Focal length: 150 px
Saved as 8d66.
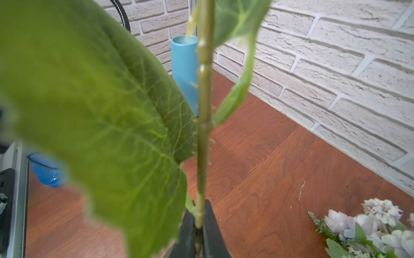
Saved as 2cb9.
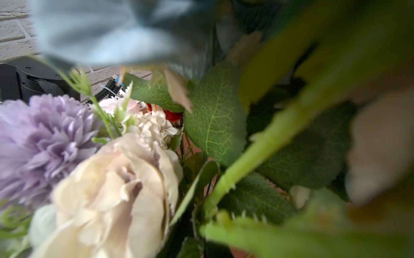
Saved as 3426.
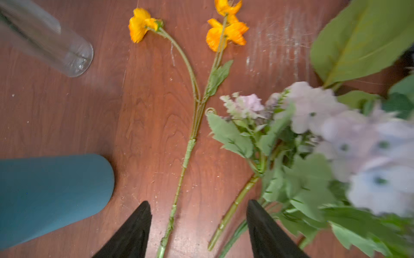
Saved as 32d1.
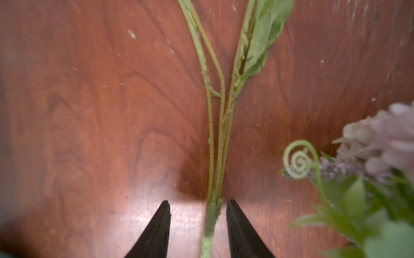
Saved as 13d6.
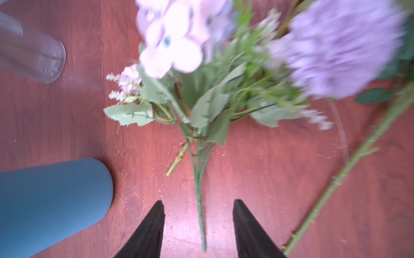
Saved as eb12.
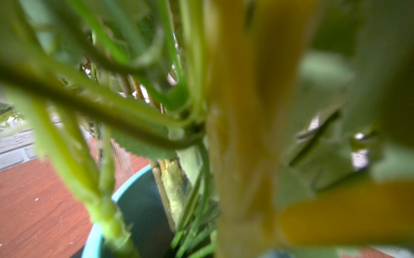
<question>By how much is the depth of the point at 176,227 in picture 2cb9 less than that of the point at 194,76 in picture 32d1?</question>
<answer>3.1 cm.</answer>
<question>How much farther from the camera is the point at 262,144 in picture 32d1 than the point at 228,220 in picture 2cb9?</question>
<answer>3.8 cm.</answer>
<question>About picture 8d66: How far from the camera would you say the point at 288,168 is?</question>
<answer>36.8 cm.</answer>
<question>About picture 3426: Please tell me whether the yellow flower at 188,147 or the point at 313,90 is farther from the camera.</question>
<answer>The yellow flower at 188,147.</answer>
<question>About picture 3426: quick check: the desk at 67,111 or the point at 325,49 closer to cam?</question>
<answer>The point at 325,49.</answer>
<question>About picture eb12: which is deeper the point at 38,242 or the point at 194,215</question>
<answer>The point at 38,242.</answer>
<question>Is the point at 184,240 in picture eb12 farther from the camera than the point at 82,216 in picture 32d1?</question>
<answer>No.</answer>
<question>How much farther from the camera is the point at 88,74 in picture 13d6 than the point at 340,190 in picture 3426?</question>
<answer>16.7 cm.</answer>
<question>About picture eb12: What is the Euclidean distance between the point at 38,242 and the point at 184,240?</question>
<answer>35.0 cm.</answer>
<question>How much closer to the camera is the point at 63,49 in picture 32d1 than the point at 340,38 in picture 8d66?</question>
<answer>21.0 cm.</answer>
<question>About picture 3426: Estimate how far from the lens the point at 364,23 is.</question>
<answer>17.2 cm.</answer>
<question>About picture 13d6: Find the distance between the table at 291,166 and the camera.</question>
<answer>18.4 cm.</answer>
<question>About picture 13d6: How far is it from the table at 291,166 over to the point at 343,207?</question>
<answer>6.7 cm.</answer>
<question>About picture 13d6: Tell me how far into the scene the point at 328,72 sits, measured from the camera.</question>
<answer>9.4 cm.</answer>
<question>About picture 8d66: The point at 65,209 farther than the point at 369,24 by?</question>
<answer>4.7 cm.</answer>
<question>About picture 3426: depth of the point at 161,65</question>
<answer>28.6 cm.</answer>
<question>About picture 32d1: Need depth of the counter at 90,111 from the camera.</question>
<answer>10.8 cm.</answer>
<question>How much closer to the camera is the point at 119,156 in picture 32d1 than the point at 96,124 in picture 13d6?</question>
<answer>14.8 cm.</answer>
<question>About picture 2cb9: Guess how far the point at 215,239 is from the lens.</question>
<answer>6.6 cm.</answer>
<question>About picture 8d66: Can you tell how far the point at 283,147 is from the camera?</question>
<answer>40.7 cm.</answer>
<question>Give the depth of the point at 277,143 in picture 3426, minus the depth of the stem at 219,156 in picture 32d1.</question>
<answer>7.4 cm.</answer>
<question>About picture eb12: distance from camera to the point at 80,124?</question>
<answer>6.6 cm.</answer>
